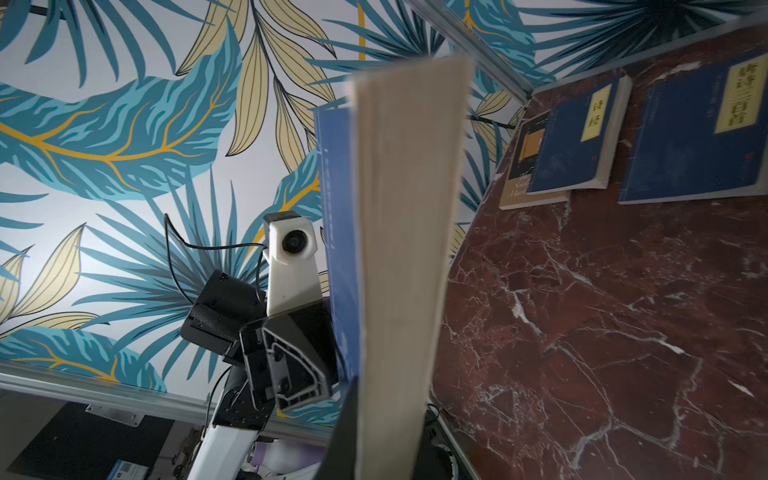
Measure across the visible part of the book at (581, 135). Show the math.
True size: about 13.5 cm
Edge pixels: (547, 127), (616, 144)
Apparent size = sqrt((616 - 547)^2 + (144 - 127)^2) = 71 px
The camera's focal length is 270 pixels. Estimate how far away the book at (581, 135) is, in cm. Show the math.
Depth = focal length * true size / apparent size = 270 * 13.5 / 71 = 51.3 cm
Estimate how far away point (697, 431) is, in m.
0.271
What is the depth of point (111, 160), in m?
0.503
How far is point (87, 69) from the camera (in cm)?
46.7
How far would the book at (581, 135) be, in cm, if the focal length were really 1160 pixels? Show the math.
Depth = focal length * true size / apparent size = 1160 * 13.5 / 71 = 220.6 cm
